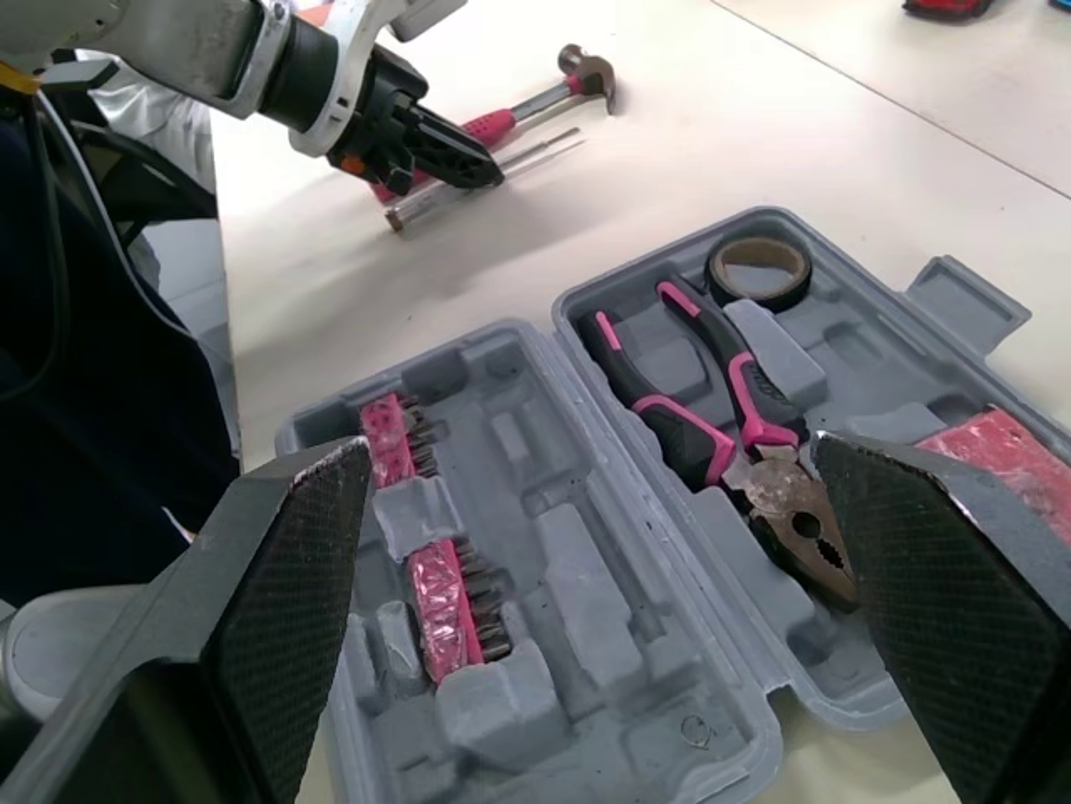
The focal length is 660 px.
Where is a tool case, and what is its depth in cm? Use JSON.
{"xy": [656, 627], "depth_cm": 19.7}
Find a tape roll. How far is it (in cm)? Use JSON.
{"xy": [757, 252], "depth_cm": 28.8}
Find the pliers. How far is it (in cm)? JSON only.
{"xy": [775, 493], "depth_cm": 21.2}
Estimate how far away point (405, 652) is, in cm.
20.7
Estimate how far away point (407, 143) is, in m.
0.36
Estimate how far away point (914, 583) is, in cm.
7.7
